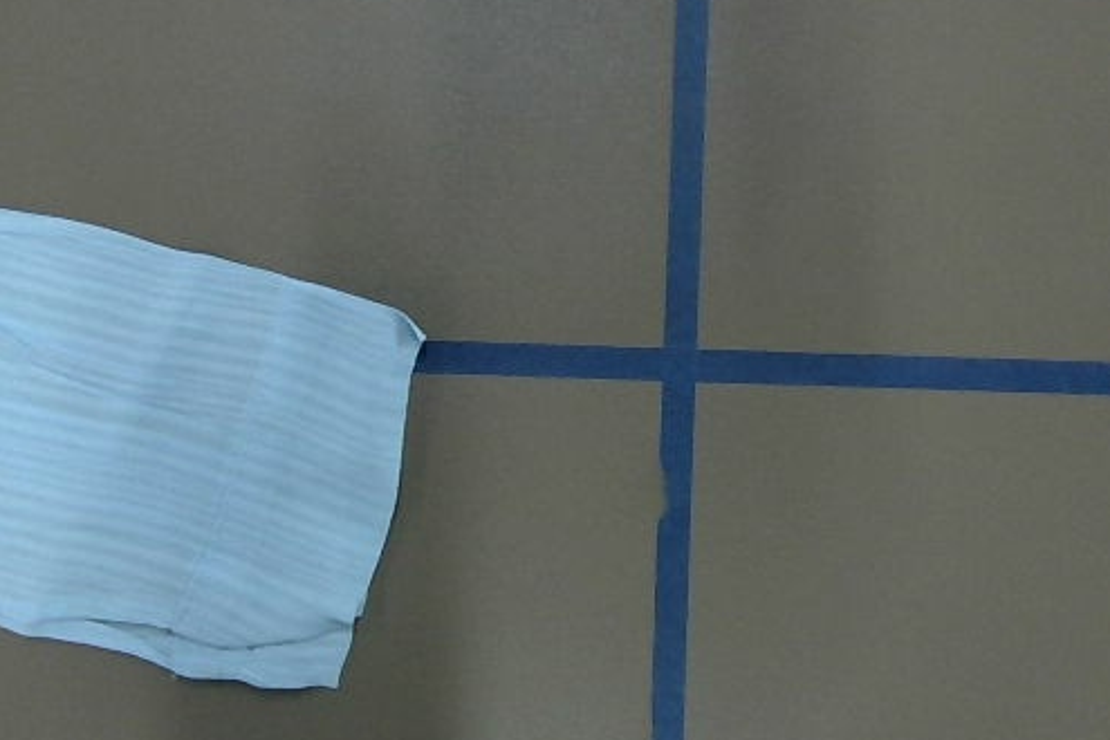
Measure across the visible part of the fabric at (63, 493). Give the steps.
Actual span: about 12.2 cm
Edge pixels: (28, 632), (130, 239)
Span in the image = sqrt((130 - 28)^2 + (632 - 239)^2) = 406 px
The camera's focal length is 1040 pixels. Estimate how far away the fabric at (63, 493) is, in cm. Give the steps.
Distance = focal length * actual span / span in the image = 1040 * 12.2 / 406 = 31.3 cm
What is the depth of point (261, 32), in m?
0.32
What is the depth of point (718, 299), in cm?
31.3
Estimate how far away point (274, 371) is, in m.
0.31
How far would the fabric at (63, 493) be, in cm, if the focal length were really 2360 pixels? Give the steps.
Distance = focal length * actual span / span in the image = 2360 * 12.2 / 406 = 70.9 cm
